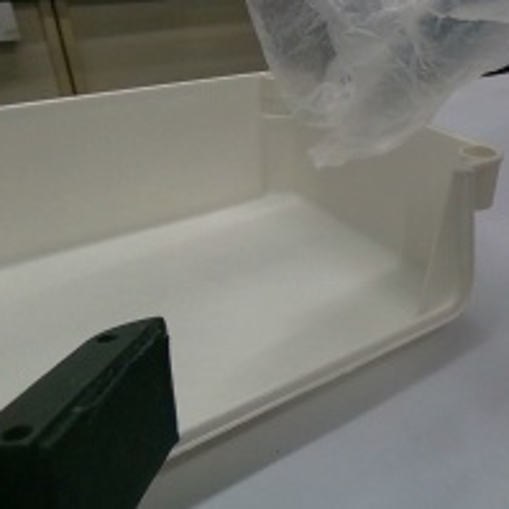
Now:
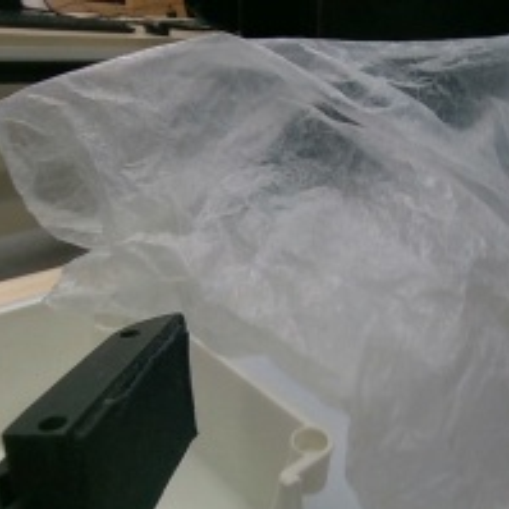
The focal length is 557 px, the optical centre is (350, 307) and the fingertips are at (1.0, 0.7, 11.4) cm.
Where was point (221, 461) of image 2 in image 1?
[378, 224]
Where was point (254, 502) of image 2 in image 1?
[411, 256]
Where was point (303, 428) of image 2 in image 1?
[470, 146]
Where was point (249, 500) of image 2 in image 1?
[406, 255]
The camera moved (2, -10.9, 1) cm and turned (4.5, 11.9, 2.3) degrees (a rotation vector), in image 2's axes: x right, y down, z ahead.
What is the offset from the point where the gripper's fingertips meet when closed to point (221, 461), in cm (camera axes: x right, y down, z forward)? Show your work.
Same point in image 1: (378, 224)
Lens distortion: small
Without the rotation = (378, 224) rotated by (-4.5, -11.9, -2.3) degrees = (259, 269)
Shift in y = 269 − 461 = -192 px
Pixels from centre = 269 − 307 = -38 px
Depth = (focal length × move down − pixels from centre × move ahead) / shift = (557 × (-10.9) − (-38) × 1) / (-192) = (-6071.3 − (-38)) / (-192) = -6033.3 / (-192) = 31.4 cm
Right of the camera = (x − centre x) × depth / focal length = (221 − 350) × 31.4 / 557 = -7.3 cm
Down from the camera = (y − centre y) × depth / focal length = (461 − 307) × 31.4 / 557 = 8.7 cm
From the fingertips = (right, down, depth) − fingertips = (-7.3, 8.7, 31.4) − (1.0, 0.7, 11.4) = (-8.3, 8.0, 20.0) cm
Between the fingers? no
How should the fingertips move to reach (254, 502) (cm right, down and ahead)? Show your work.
Same point in image 1: (411, 256)
Lens distortion: small
Without the rotation = (411, 256) rotated by (-4.5, -11.9, -2.3) degrees = (294, 300)
Shift in y = 300 − 502 = -202 px
Pixels from centre = 300 − 307 = -7 px
Depth = (focal length × move down − pixels from centre × move ahead) / shift = (557 × (-10.9) − (-7) × 1) / (-202) = (-6071.3 − (-7)) / (-202) = -6064.3 / (-202) = 30.0 cm
Right of the camera = (x − centre x) × depth / focal length = (254 − 350) × 30.0 / 557 = -5.2 cm
Down from the camera = (y − centre y) × depth / focal length = (502 − 307) × 30.0 / 557 = 10.5 cm
From the fingertips = (right, down, depth) − fingertips = (-5.2, 10.5, 30.0) − (1.0, 0.7, 11.4) = (-6.2, 9.8, 18.6) cm
Between the fingers? no
